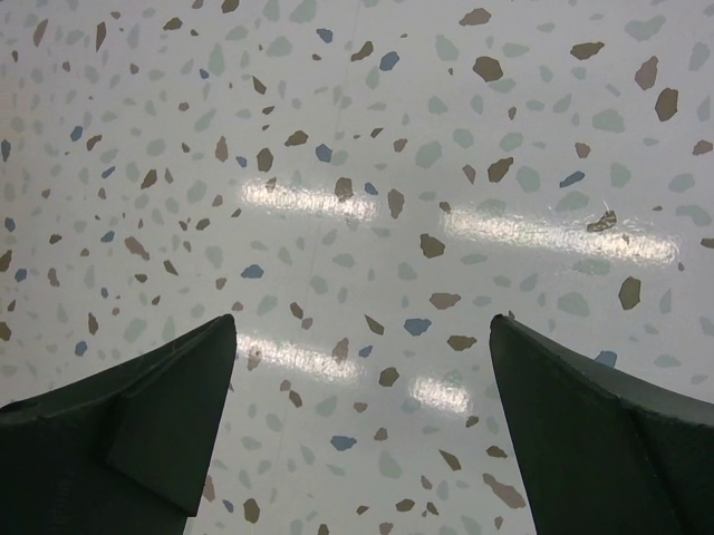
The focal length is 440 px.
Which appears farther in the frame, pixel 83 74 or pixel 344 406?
pixel 83 74

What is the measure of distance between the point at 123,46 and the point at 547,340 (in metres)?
0.436

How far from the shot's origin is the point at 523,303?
0.289 m

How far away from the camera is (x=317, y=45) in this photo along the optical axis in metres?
0.334

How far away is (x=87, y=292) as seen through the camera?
39.0 cm

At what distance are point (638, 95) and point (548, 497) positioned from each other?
0.270 meters

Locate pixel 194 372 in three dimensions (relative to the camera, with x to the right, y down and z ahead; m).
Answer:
(-0.045, 0.026, 0.114)

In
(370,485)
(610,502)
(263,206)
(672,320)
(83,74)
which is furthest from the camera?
(83,74)

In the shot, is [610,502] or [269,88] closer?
[610,502]

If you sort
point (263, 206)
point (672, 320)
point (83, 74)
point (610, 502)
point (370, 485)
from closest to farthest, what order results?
point (610, 502), point (672, 320), point (370, 485), point (263, 206), point (83, 74)

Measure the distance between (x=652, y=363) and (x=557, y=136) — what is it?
15.5 centimetres

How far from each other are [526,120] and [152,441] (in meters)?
0.286

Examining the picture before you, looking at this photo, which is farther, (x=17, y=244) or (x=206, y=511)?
(x=17, y=244)

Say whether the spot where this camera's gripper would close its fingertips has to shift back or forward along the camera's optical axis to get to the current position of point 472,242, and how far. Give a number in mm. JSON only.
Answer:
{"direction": "forward", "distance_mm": 150}

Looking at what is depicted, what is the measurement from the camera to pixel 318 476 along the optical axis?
0.326 meters

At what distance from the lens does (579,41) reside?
283 millimetres

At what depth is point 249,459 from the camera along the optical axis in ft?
1.121

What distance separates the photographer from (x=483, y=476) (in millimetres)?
293

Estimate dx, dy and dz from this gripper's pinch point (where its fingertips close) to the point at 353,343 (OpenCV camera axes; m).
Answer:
(-0.008, 0.033, 0.171)

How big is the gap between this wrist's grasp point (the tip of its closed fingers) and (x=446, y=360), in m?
0.168

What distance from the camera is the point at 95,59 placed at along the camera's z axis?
394 millimetres

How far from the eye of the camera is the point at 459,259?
0.989 feet

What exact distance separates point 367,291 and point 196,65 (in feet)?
0.787

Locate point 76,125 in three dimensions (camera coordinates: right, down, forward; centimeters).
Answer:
(-26.6, -13.7, 39.8)

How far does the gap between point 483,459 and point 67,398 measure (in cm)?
27.3

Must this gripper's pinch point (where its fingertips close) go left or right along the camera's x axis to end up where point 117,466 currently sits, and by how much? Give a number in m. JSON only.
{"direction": "left", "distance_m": 0.044}

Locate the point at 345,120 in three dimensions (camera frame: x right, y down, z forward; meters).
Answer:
(-0.015, -0.114, 0.326)
